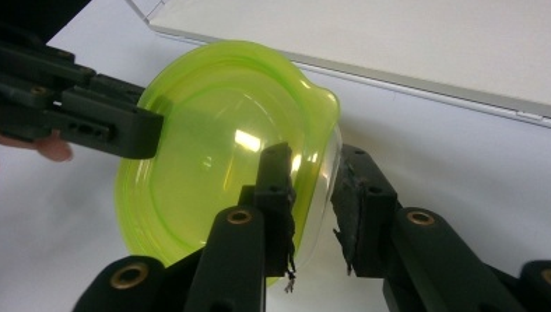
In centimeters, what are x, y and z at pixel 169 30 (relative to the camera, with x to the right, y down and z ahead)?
(-10.4, -12.5, 30.3)

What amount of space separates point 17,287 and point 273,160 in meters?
0.248

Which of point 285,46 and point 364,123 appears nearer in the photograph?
point 364,123

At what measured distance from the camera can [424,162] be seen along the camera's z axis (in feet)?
0.520

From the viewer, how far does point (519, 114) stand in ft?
0.483

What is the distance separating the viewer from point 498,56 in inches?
6.15

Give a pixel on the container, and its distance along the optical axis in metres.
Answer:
(217,171), 0.119 metres

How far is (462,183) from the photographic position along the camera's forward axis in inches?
5.77

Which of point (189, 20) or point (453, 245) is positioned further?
point (189, 20)

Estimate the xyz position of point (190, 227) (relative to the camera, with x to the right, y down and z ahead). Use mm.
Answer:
(-34, 29, 125)

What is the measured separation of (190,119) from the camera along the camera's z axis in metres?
0.130

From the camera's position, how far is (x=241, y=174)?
0.377ft

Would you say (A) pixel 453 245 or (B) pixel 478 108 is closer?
(A) pixel 453 245

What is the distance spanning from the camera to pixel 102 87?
146mm

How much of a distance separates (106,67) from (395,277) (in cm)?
36.4

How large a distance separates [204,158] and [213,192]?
0.046 ft

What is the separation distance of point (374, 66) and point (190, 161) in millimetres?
126

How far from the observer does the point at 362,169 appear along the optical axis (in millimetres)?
85
